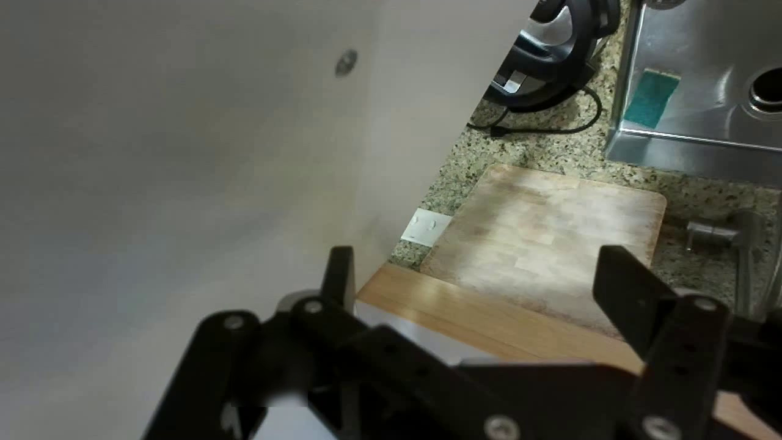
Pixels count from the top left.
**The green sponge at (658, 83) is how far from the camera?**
36.8 in

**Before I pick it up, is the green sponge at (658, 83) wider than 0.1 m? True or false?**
false

